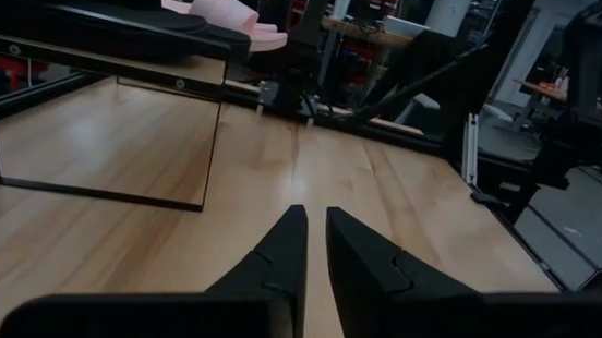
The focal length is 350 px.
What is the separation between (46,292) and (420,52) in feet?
7.36

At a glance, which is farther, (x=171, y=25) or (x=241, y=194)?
(x=241, y=194)

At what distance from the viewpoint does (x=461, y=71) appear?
69.6 cm

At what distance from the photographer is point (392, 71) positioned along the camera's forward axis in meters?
2.23

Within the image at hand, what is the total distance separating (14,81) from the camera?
7.719ft

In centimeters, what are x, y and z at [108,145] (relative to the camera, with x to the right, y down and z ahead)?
(-25.4, -3.1, 45.3)

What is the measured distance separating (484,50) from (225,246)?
0.61 metres

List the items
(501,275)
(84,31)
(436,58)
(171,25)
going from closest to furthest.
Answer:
(84,31)
(171,25)
(501,275)
(436,58)

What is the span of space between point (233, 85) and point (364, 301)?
0.76 metres

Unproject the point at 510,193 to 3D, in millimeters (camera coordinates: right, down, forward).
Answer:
(472, 55, 813)

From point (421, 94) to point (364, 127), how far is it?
130 millimetres

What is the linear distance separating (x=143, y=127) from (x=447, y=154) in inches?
24.03

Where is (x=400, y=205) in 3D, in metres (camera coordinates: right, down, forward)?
(0.145, 0.053, 0.524)

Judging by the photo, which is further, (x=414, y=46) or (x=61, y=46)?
(x=414, y=46)

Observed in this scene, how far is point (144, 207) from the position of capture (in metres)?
0.36

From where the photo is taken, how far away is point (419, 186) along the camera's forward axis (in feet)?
1.99

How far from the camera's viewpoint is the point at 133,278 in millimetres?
281

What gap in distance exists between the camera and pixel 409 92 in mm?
719

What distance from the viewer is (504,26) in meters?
0.66

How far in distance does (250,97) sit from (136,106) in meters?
0.23

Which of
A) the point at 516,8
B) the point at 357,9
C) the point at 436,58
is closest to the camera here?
the point at 516,8

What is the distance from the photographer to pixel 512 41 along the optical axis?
66.9 centimetres

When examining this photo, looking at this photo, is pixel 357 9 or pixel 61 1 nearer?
pixel 61 1
